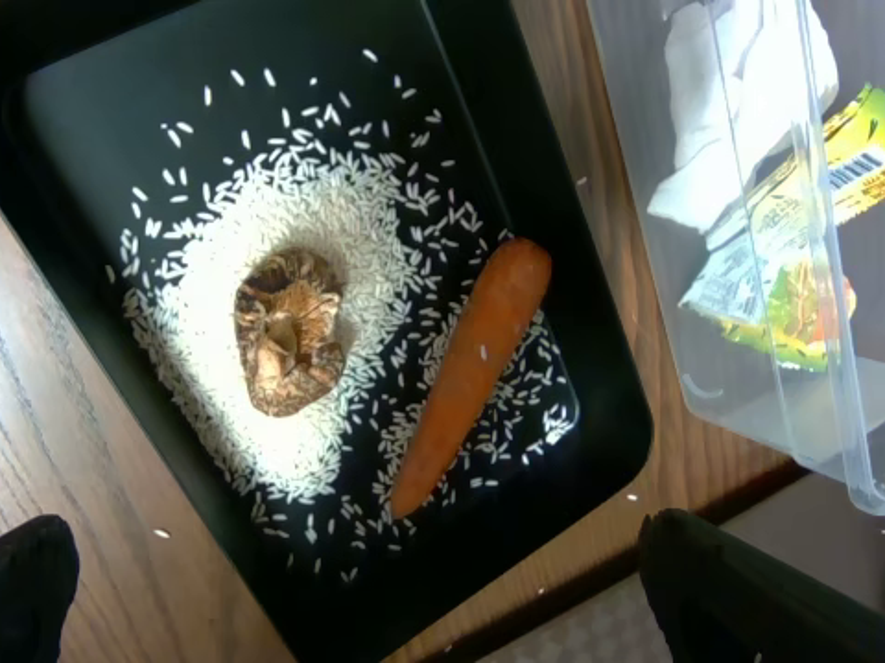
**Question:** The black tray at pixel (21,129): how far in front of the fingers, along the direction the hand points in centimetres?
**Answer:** Depth-wise, along the approach, the black tray lies in front of the fingers by 14.7 centimetres.

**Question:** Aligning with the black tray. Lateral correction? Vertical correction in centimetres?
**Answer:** In the wrist camera view, aligning the jaws with the black tray takes a move of 11.8 centimetres left and 4.5 centimetres up.

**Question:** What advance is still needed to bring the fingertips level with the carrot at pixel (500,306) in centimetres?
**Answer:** The remaining forward travel before the fingers are even with the carrot is 16.1 centimetres.

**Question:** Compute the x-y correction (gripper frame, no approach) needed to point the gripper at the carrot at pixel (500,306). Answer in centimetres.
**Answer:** To line the gripper up with the carrot at pixel (500,306) in its own frame, it should move 5.9 centimetres right and 2.9 centimetres down.

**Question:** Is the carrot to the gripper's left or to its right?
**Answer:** In this image, the carrot sits on the gripper's right.

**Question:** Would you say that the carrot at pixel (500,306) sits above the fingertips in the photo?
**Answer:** Yes.

